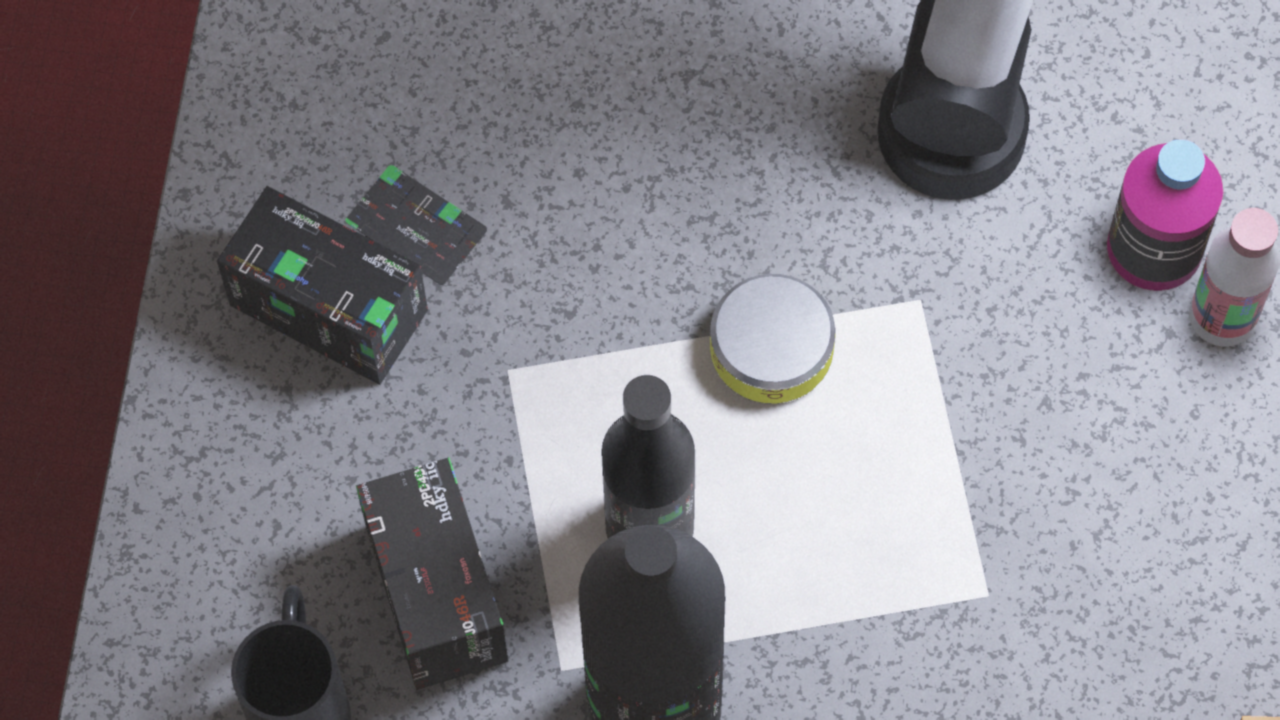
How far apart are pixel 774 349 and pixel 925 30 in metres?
0.237

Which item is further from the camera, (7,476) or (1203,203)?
(7,476)

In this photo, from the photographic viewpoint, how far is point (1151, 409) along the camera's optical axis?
7.742 ft

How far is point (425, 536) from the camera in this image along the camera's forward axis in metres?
2.246

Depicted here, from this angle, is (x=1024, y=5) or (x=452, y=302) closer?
(x=1024, y=5)

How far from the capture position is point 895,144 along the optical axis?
240.0cm

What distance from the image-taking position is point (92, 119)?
3.362m

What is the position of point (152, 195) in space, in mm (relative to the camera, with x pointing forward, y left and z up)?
(3330, 467, 158)

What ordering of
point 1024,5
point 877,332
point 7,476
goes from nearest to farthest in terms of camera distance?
point 1024,5 → point 877,332 → point 7,476

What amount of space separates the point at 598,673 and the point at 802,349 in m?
0.328

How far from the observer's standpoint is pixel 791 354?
2340 mm

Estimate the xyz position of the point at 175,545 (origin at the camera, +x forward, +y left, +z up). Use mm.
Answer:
(2330, 312, -124)

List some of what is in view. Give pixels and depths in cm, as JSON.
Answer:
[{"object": "bottle", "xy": [1236, 279], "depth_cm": 228.2}]

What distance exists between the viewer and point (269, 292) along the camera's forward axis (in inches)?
91.49

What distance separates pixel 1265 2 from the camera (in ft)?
8.130

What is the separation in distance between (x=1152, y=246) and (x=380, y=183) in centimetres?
53.7

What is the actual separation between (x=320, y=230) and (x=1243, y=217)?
24.07 inches

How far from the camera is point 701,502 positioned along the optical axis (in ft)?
7.667
